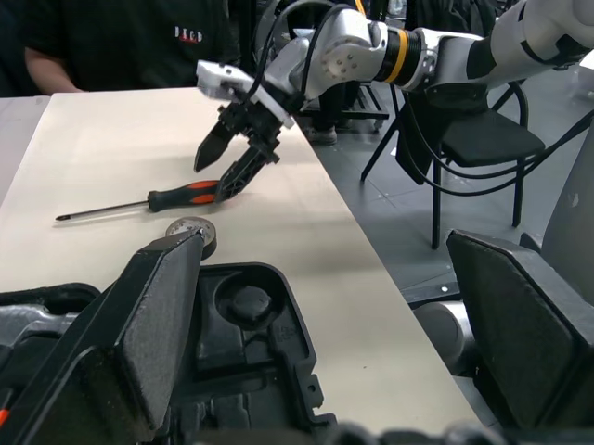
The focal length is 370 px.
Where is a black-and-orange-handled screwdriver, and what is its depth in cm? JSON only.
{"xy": [197, 194], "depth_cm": 41.2}
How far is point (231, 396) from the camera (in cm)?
23.9
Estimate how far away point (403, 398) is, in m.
0.272
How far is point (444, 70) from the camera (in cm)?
37.9
